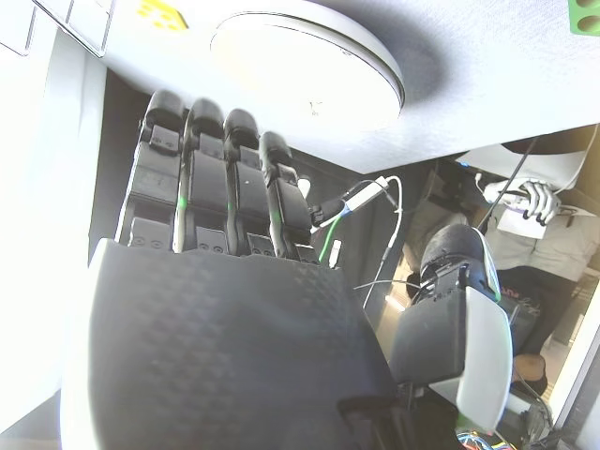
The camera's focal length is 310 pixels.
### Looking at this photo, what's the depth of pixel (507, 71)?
9.2 inches.

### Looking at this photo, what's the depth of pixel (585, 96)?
9.0 inches.

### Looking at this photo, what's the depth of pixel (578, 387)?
15.1 inches.

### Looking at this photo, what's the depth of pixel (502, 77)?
9.5 inches.

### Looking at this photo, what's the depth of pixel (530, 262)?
43.2 inches.

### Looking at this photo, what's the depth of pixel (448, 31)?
8.5 inches.

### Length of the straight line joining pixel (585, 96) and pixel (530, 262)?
41.7 inches.

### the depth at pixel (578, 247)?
40.5 inches.

